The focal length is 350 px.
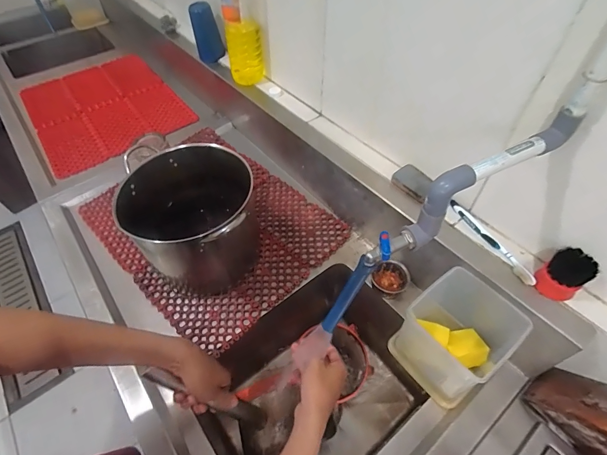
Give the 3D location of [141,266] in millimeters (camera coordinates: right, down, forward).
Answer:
(-376, 90, 797)

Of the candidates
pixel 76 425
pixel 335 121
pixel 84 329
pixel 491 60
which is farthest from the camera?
pixel 76 425

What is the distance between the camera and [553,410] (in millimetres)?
558

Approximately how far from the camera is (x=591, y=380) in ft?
1.84

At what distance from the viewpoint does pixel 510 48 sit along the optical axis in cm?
47.0

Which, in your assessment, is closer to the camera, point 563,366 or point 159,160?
point 563,366

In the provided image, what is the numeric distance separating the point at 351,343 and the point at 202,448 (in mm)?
417

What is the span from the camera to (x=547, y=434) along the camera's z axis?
1.847 feet

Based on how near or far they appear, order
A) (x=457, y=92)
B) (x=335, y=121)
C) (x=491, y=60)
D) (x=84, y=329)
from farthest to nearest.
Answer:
(x=335, y=121)
(x=457, y=92)
(x=491, y=60)
(x=84, y=329)

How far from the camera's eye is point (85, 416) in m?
1.51

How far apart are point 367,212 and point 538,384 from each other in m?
0.42

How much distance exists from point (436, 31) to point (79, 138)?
1.18 m

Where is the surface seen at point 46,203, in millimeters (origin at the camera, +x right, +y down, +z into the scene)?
(-709, -66, 940)

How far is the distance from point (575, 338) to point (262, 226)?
2.038 ft

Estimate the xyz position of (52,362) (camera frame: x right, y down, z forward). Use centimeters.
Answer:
(-28.2, 15.2, 38.8)

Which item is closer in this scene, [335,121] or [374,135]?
[374,135]

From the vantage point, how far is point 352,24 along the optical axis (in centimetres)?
64.9

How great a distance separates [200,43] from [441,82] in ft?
2.69

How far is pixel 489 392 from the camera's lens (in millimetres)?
601

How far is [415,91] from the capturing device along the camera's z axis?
0.63 meters

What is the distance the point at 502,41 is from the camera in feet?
1.56

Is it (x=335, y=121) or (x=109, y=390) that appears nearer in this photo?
(x=335, y=121)

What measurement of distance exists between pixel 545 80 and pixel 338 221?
0.50 metres
